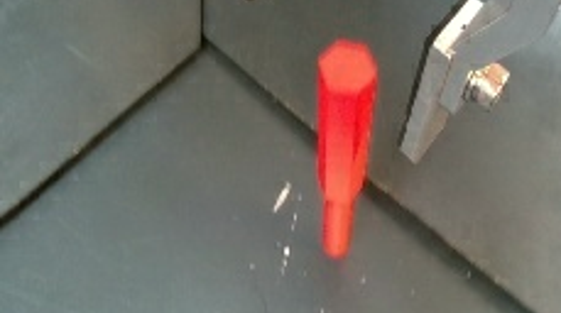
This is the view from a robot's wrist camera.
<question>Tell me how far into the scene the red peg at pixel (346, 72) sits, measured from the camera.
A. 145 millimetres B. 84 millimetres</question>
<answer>A</answer>
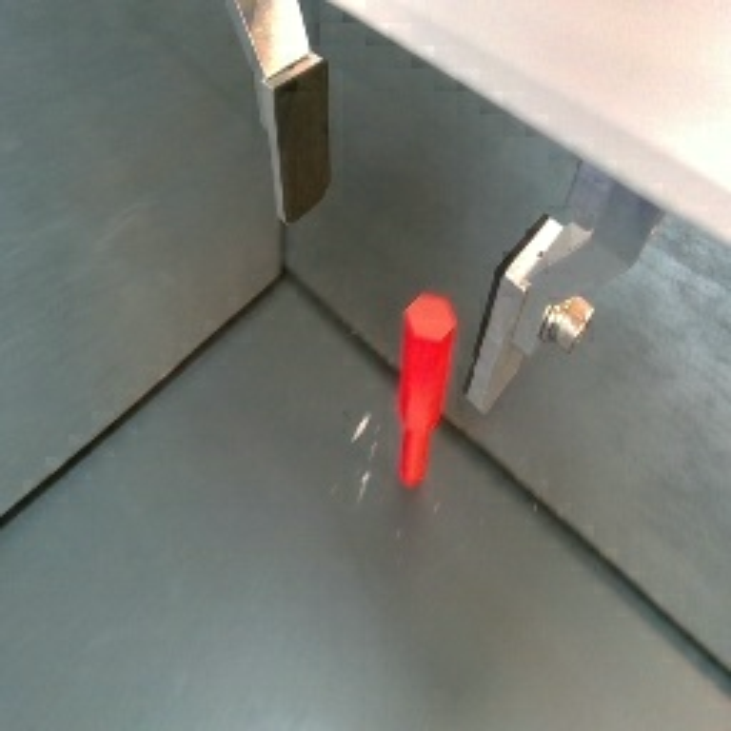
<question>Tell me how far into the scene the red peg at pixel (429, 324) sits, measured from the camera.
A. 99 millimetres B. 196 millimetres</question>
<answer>B</answer>
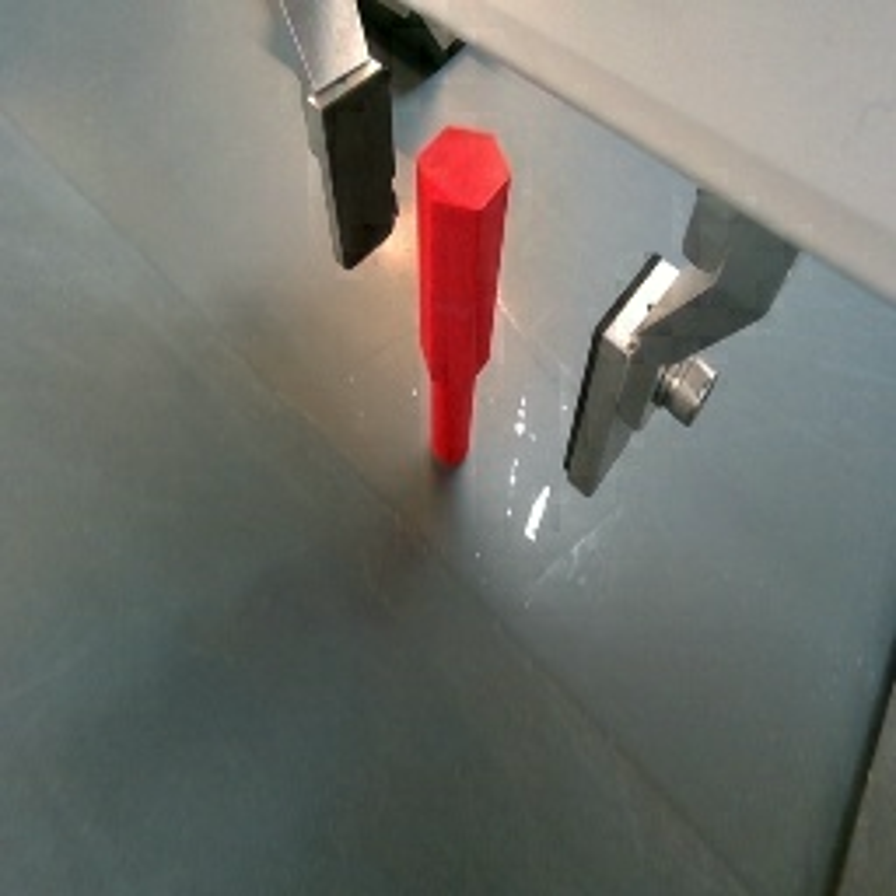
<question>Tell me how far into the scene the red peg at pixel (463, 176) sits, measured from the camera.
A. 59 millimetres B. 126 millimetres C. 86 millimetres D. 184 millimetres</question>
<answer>B</answer>
